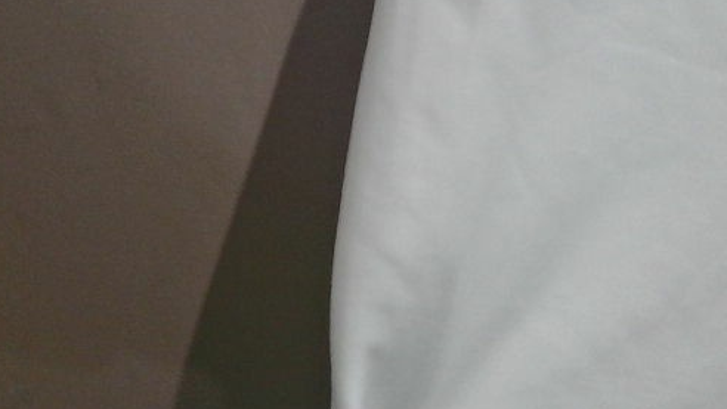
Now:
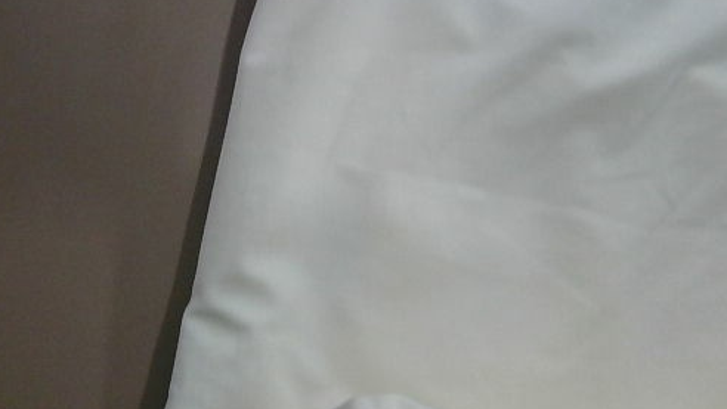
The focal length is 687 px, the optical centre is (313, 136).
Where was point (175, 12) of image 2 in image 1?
out of view
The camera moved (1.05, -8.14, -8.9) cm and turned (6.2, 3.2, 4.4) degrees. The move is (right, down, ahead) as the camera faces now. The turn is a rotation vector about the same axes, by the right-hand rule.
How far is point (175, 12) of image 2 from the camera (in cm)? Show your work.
In image 1: out of view, so can't triangulate
Depth: about 28.5 cm
